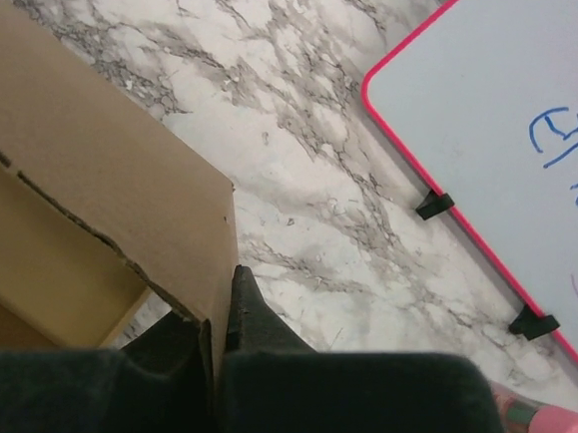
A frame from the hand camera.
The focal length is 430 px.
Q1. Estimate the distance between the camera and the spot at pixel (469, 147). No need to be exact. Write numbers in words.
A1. thirty-nine centimetres

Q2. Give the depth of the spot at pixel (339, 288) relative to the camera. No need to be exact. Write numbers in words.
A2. forty centimetres

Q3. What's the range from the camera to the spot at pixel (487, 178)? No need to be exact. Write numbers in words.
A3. thirty-nine centimetres

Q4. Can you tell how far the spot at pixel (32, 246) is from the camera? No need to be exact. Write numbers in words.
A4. thirty-two centimetres

